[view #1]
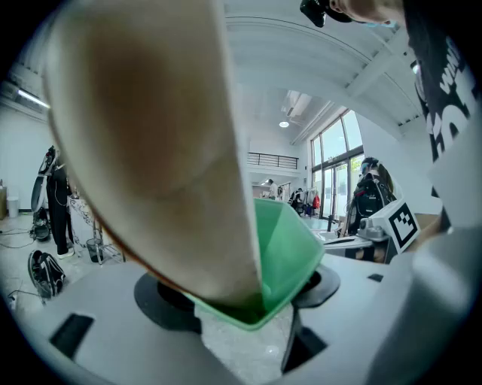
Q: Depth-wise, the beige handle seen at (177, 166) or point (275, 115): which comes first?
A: beige handle seen at (177, 166)
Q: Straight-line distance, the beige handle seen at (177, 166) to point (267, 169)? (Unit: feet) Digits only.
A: 22
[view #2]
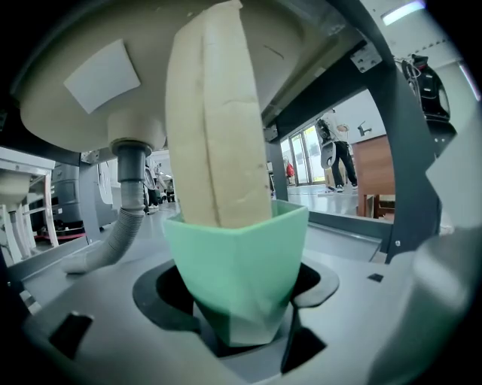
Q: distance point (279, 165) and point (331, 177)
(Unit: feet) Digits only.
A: 10
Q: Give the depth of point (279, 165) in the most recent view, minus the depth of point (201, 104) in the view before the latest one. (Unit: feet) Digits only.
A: 1
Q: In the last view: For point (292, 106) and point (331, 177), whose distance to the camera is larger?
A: point (331, 177)
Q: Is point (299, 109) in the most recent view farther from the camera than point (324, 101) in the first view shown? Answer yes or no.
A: no
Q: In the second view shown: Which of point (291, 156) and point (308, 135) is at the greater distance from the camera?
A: point (291, 156)
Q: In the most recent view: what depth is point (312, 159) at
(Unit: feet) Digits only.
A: 13
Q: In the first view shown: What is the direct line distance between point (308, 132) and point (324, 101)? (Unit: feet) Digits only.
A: 6
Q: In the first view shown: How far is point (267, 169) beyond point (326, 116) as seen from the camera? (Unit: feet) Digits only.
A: 9
